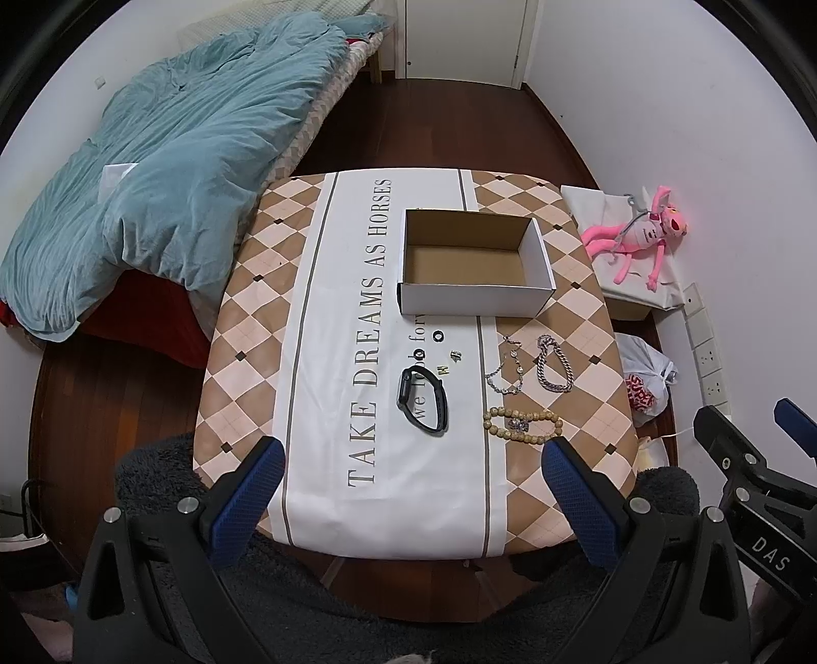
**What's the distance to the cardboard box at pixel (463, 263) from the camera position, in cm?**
41.7 cm

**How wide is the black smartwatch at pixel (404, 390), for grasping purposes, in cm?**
5.5 cm

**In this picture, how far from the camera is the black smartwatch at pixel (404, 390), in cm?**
32.7 cm

